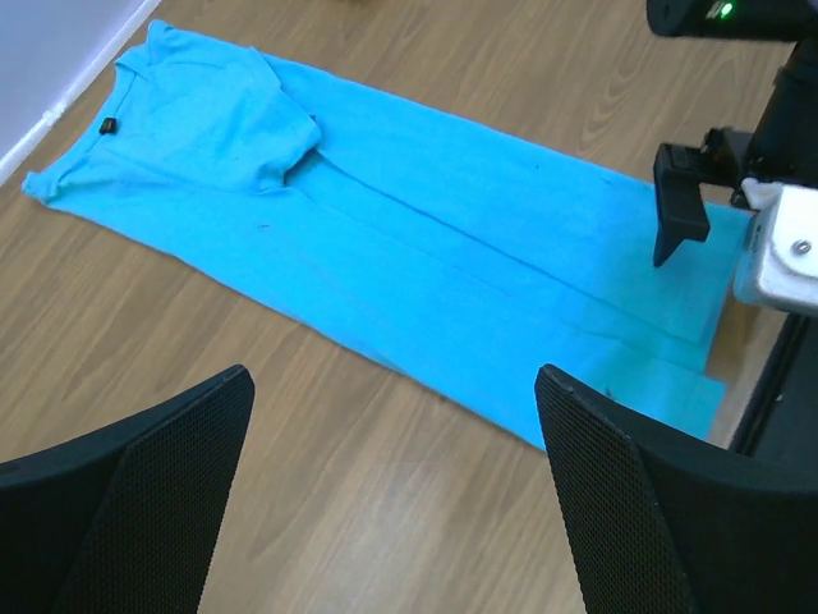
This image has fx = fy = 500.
From the wrist camera view, how far is the cloth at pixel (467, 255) from the fingertips? Roughly is fine. -> roughly 27 centimeters
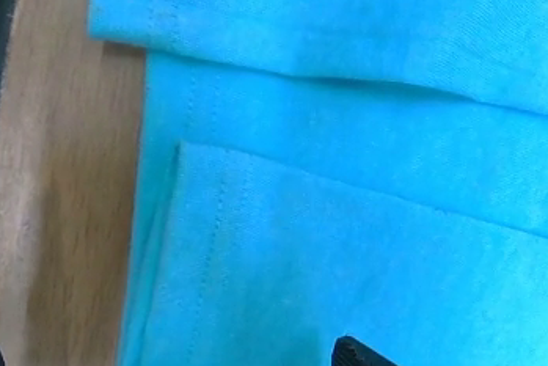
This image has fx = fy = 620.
From the wrist camera view, how far is the cloth at pixel (432, 87) from the fingertips? Roughly is fine. -> roughly 9 centimeters
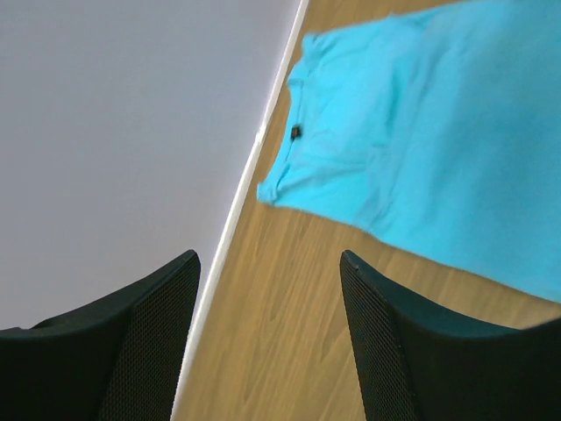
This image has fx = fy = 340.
From the wrist camera view, how far is the cloth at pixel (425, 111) from the fingertips? Roughly is fine. -> roughly 24 centimeters
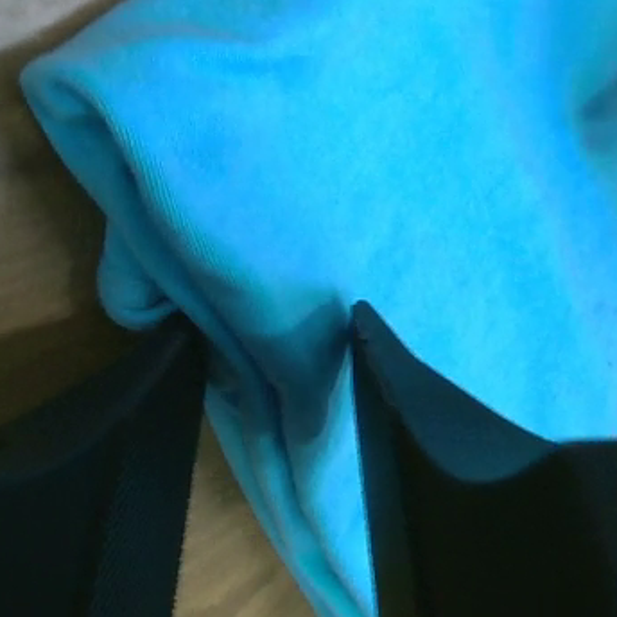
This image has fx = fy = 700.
From the wrist camera view, how far is the cloth at pixel (381, 101) from the fingertips? Roughly is fine. -> roughly 5 centimeters
